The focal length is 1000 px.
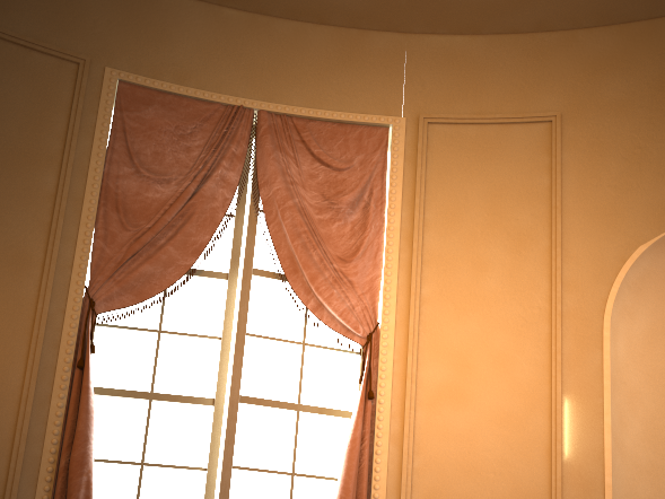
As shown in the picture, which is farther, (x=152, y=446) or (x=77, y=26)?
(x=77, y=26)

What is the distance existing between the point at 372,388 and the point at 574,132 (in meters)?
1.60

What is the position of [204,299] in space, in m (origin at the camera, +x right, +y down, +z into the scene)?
(-0.60, 0.24, 4.81)

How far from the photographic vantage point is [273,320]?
15.5ft

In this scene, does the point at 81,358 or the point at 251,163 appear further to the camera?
the point at 251,163

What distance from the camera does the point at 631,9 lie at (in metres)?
4.90

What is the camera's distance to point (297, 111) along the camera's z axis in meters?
5.04

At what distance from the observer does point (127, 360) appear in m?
4.64

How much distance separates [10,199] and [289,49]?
5.12 ft

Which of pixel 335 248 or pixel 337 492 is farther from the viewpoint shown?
pixel 335 248

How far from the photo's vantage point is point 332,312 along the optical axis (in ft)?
15.1

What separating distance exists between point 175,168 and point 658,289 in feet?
7.66

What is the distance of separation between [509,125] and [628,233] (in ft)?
2.72

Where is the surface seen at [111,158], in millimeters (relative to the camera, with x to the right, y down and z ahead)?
(-992, -402, 4740)

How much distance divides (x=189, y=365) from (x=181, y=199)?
0.76 m

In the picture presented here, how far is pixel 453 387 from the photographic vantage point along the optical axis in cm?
445

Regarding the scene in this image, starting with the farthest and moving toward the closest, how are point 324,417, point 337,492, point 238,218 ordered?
point 238,218 > point 324,417 > point 337,492

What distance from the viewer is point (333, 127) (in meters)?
5.05

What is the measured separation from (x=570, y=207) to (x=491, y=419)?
1.09 metres

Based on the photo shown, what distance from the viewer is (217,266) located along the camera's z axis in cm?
489

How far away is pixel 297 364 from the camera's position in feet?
15.4

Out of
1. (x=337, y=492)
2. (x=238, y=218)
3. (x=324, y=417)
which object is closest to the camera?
(x=337, y=492)

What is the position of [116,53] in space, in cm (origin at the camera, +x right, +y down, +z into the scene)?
(-99, -90, 494)
